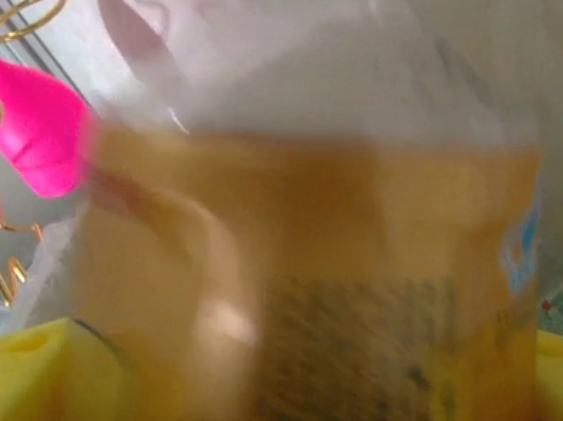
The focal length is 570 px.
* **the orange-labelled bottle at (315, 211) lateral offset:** Right by 3 millimetres.
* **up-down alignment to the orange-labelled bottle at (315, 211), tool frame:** Up by 38 millimetres.
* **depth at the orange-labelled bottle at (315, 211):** 62 millimetres.
